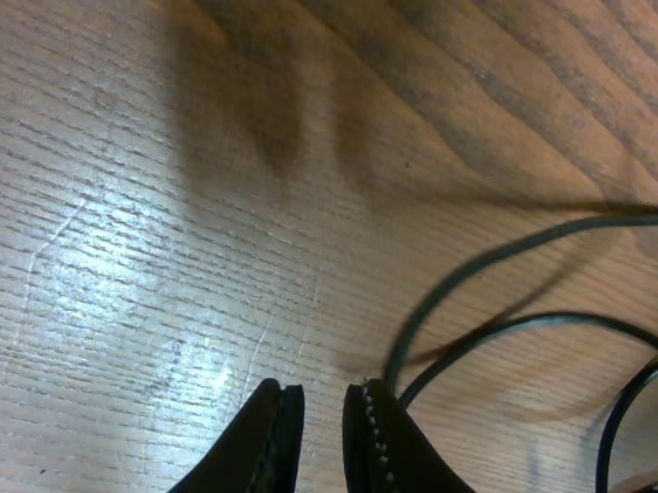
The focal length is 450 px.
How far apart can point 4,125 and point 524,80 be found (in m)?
0.143

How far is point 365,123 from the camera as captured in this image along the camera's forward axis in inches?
5.06

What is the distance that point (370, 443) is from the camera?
0.240ft

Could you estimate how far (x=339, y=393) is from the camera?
0.166 metres

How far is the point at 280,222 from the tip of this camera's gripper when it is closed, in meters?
0.058

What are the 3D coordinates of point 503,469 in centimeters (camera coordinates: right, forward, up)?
(8.1, 20.5, -10.3)

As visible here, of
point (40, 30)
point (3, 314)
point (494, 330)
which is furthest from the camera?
point (494, 330)

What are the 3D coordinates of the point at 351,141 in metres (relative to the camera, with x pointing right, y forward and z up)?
(0.007, 0.129, 0.030)

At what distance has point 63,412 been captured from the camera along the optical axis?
144 mm

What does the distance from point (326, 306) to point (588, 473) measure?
0.576 ft

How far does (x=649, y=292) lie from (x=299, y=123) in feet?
0.519

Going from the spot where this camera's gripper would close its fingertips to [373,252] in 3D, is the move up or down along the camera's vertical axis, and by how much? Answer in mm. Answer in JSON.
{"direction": "up", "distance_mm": 32}

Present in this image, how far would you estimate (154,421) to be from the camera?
0.501 ft

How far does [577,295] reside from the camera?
6.79 inches

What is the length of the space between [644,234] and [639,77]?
0.196ft

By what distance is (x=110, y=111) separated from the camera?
0.113 meters

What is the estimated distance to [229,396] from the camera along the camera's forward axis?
15.6 cm

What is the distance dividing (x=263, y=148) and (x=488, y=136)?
69mm

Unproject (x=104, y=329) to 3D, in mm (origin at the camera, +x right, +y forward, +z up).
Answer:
(-69, 136, -26)

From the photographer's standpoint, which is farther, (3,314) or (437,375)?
(437,375)

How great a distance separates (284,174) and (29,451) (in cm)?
12.7

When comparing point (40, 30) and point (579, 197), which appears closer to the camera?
point (40, 30)

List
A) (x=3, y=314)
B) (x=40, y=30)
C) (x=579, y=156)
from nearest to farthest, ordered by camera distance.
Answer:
(x=40, y=30), (x=3, y=314), (x=579, y=156)

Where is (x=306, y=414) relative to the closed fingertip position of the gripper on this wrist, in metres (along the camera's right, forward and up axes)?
(-0.007, 0.071, -0.029)

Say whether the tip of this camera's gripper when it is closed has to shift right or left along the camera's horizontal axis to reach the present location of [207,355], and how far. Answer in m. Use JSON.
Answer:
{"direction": "left", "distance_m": 0.038}

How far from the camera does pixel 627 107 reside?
14.5 cm

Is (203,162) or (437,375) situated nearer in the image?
(203,162)
